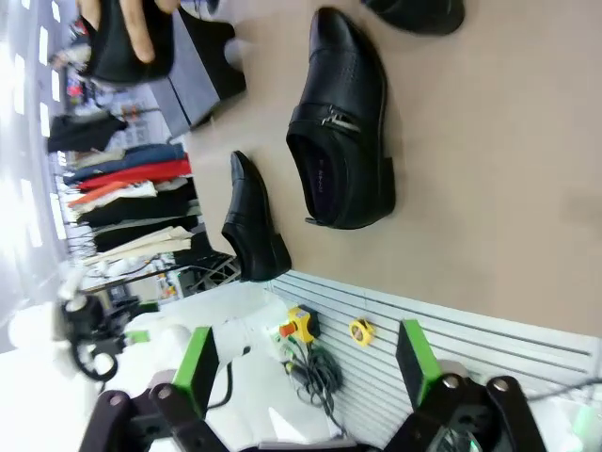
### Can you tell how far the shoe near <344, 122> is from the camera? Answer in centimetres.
33.9

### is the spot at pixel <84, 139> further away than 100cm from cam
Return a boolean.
true

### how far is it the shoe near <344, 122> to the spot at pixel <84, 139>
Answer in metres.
1.882

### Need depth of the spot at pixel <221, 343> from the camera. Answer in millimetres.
933

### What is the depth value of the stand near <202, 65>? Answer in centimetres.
58.6

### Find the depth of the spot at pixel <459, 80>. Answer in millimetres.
278

